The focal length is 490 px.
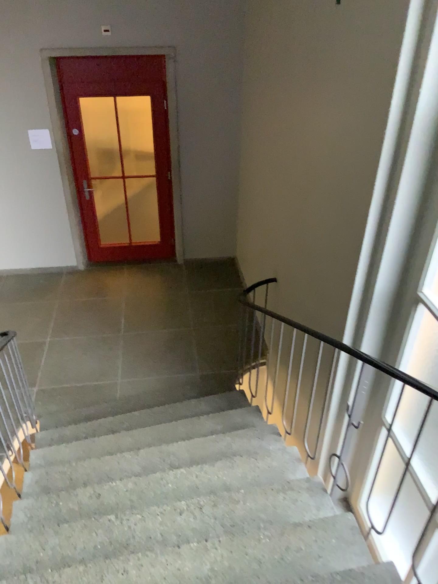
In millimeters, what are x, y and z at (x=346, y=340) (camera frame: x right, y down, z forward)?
(687, 290, 2594)

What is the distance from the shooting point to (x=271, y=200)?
4172mm

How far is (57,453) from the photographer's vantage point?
3221 mm

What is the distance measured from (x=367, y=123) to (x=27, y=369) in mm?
3550

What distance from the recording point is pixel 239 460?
288 cm

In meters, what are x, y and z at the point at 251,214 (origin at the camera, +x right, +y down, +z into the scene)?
(0.34, -0.73, 4.97)

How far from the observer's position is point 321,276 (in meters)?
3.06

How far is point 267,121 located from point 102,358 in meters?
2.65

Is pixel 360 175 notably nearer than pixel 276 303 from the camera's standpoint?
Yes

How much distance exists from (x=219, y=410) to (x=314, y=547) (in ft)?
5.46

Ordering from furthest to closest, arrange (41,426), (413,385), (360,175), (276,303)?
(276,303) → (41,426) → (360,175) → (413,385)

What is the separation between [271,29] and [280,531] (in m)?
3.51

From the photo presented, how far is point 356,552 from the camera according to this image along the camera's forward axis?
2006 millimetres

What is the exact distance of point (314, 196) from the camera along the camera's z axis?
3066 mm

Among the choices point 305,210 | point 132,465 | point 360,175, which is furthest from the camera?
point 305,210

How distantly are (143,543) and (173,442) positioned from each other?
3.27 feet

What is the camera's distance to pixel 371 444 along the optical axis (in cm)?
291

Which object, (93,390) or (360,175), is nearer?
(360,175)

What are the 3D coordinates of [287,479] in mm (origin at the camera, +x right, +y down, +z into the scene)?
(380, 1059, 2660)

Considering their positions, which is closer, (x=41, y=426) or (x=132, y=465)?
(x=132, y=465)

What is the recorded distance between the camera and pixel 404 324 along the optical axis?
8.21 feet

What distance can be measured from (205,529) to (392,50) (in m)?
2.24

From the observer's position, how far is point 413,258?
7.74 ft
